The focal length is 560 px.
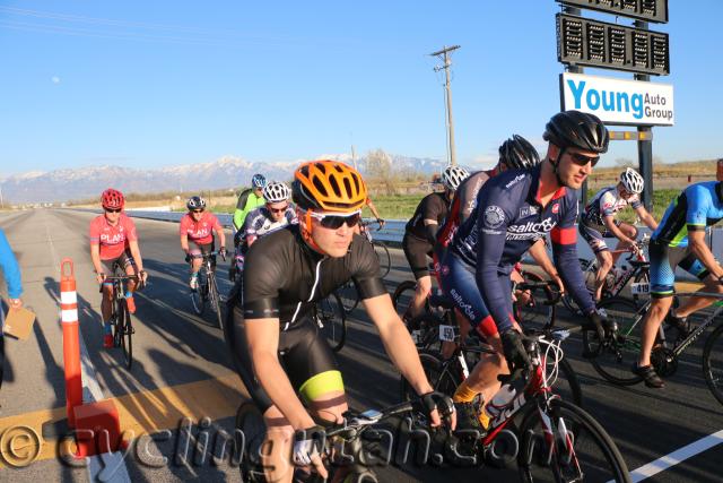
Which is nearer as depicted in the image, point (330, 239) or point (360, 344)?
point (330, 239)

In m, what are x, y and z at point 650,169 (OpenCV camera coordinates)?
(8.15, -2.04, 15.81)

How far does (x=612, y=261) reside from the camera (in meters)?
8.23

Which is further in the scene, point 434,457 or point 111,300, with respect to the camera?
point 111,300

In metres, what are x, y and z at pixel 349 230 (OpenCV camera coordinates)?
(-0.06, -0.06, 2.74)

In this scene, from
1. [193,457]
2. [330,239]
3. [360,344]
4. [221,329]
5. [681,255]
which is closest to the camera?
[330,239]

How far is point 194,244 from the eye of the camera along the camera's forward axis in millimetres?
9656

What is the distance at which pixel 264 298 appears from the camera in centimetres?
268

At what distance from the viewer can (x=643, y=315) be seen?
527cm

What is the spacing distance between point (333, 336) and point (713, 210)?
14.5ft

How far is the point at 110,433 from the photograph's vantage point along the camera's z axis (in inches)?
173

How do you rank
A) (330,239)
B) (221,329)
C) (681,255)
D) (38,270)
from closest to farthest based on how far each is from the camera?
1. (330,239)
2. (681,255)
3. (221,329)
4. (38,270)

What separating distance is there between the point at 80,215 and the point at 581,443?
3347 inches

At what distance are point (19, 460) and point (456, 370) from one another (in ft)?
11.1

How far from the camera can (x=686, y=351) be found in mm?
6086

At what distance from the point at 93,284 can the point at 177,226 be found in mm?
25557

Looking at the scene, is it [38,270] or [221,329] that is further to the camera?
[38,270]

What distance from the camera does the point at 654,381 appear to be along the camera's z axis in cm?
488

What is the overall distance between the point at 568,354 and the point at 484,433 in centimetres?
306

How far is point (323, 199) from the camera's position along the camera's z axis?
2.68 meters

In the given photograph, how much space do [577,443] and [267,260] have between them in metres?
1.85

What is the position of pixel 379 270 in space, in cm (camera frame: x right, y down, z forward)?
(10, 16, 312)

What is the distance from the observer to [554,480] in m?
3.25
